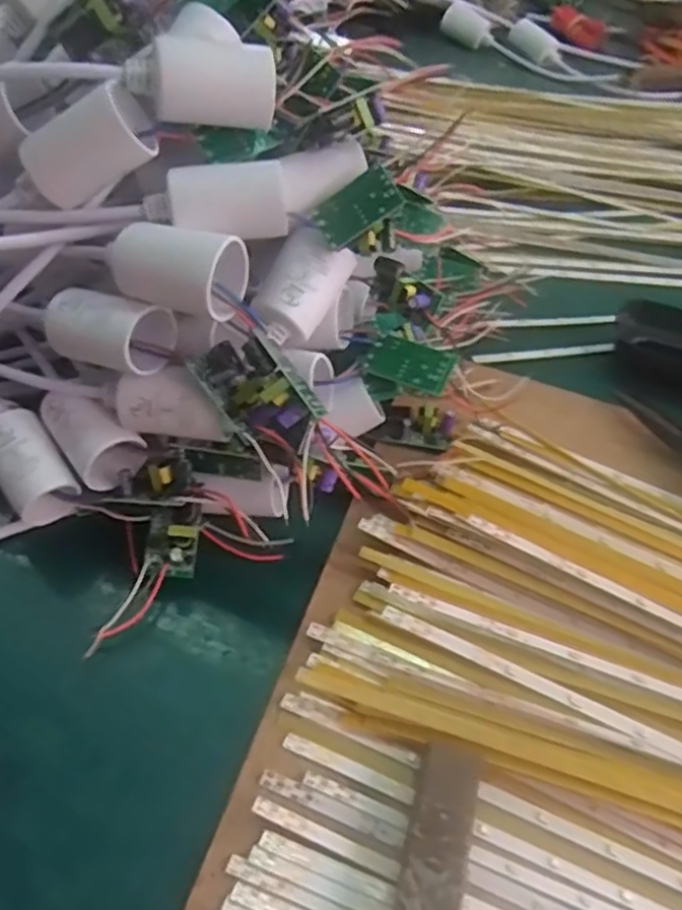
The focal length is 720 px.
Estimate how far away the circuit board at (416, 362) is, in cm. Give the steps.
Endpoints: (368, 353), (449, 378)
Real size ≈ 3.7 cm
Size in the image = sqrt((449 - 368)^2 + (378 - 353)^2) = 85 px
Depth = focal length * real size / size in the image = 720 * 3.7 / 85 = 31.3 cm
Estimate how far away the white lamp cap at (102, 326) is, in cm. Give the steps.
Endpoints: (43, 315), (175, 348)
Real size ≈ 5.2 cm
Size in the image = sqrt((175 - 43)^2 + (348 - 315)^2) = 136 px
Depth = focal length * real size / size in the image = 720 * 5.2 / 136 = 27.5 cm
